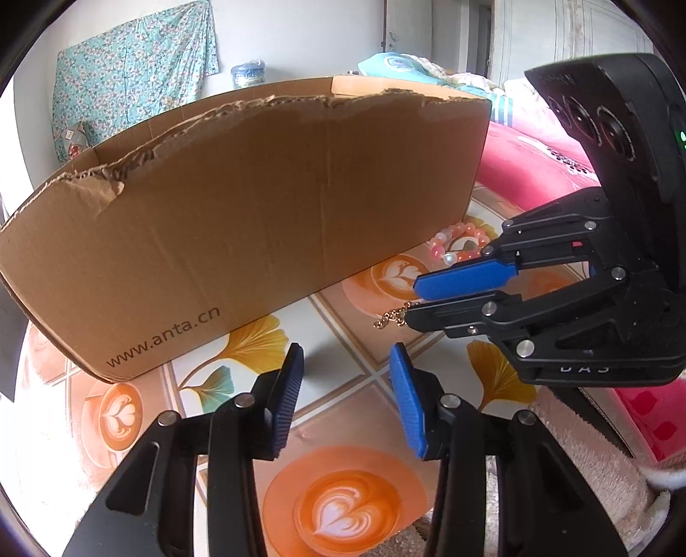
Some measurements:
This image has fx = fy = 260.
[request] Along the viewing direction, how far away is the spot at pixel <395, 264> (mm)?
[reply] 178
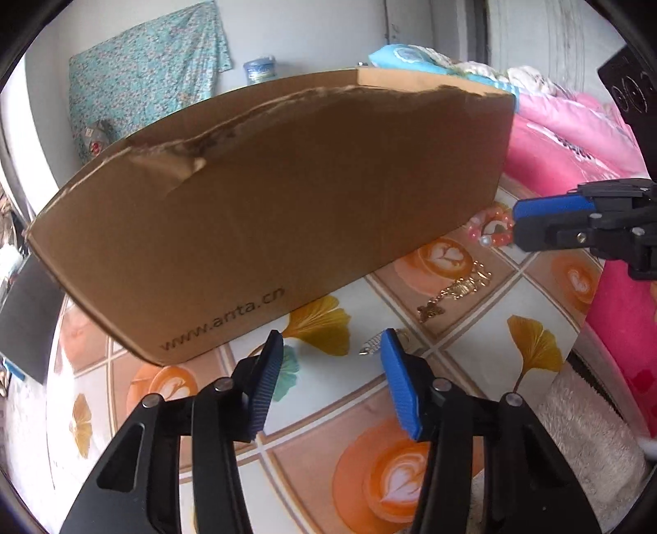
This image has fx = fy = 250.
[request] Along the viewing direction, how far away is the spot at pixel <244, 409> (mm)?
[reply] 70
